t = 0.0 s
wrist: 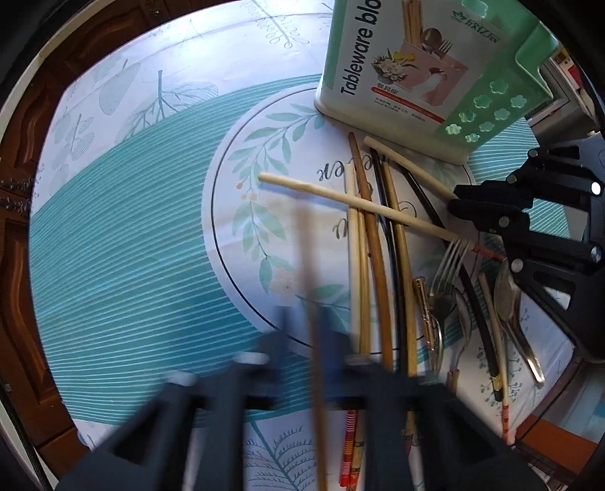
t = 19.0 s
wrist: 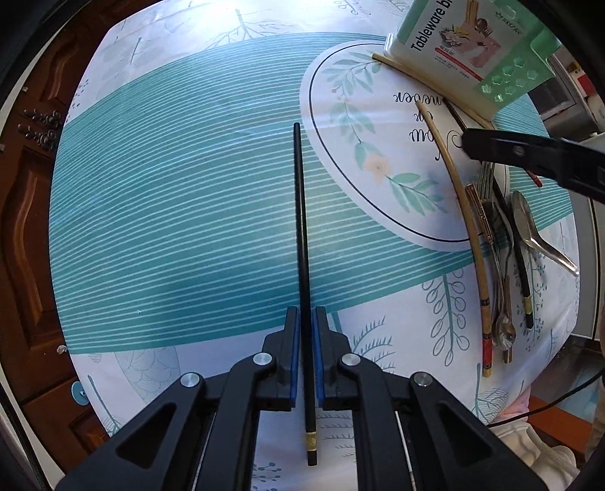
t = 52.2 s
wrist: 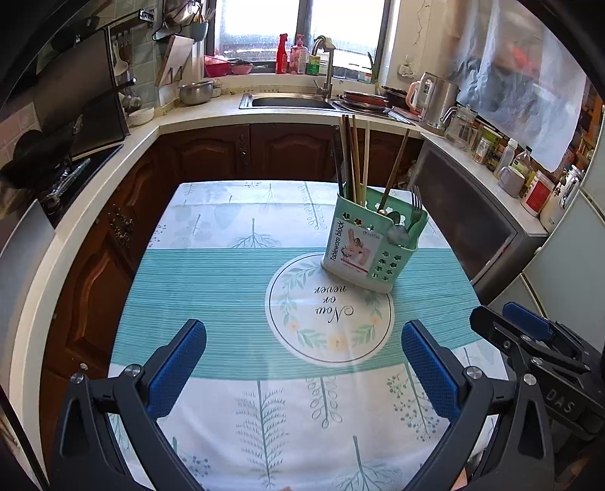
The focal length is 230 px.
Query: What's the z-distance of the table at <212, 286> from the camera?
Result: 360 mm
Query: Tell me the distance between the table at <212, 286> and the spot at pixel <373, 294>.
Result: 271 mm
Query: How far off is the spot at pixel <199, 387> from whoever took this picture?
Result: 250 mm
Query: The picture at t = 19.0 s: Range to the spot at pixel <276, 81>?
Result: 138 mm
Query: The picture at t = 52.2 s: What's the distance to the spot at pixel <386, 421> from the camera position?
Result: 238 mm
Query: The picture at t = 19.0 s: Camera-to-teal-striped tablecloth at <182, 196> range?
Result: 131 mm
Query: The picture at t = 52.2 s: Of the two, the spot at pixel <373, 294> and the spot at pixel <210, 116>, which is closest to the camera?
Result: The spot at pixel <373, 294>
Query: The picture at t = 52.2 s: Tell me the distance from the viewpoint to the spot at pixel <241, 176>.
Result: 909 mm
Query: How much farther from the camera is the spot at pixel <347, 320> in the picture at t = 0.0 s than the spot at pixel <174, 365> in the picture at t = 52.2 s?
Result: 60 mm
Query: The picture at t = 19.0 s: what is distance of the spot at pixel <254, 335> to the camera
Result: 132 mm
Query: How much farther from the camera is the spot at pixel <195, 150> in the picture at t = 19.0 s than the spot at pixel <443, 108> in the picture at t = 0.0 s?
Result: 35 mm
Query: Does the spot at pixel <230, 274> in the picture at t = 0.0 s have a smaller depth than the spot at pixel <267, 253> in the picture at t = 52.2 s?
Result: Yes
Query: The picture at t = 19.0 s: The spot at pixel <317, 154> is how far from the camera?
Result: 138 mm
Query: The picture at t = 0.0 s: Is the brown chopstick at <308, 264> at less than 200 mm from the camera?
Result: Yes
